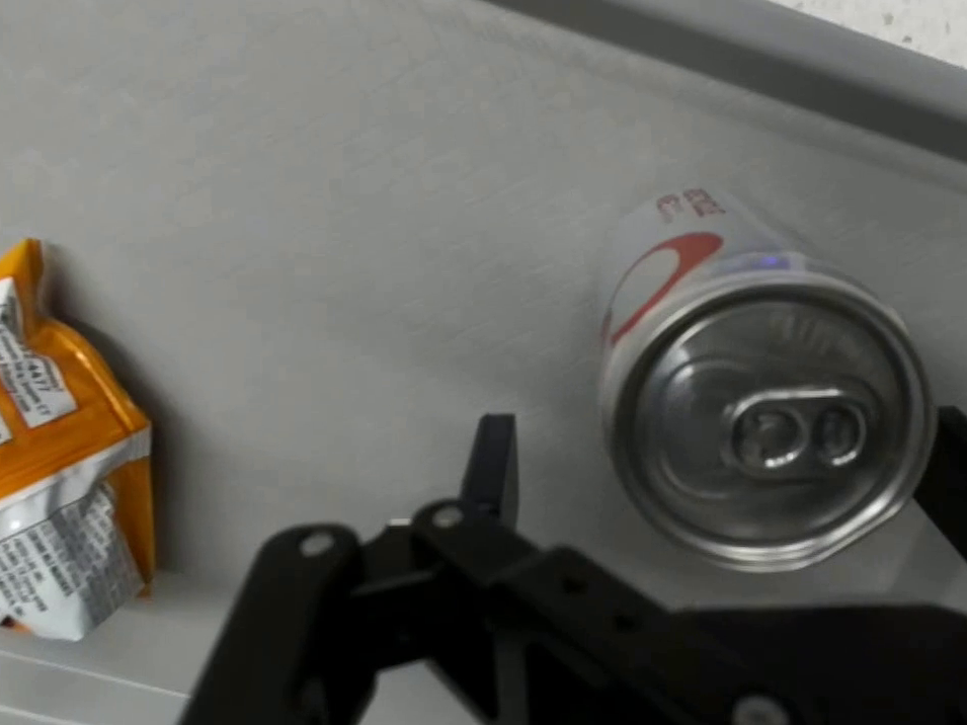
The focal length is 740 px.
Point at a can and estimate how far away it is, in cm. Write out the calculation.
Pixel: (770, 408)
Edge pixels: (645, 515), (835, 268)
Size in pixels = √((835 − 645)² + (515 − 268)²) = 312 px
True size ≈ 5.3 cm
Distance = focal length × true size ÷ size in pixels = 740 × 5.3 ÷ 312 = 12.6 cm
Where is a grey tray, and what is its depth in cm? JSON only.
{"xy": [324, 180], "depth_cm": 21.3}
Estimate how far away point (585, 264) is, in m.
0.221
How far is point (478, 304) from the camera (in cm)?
22.6
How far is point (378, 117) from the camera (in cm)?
20.7
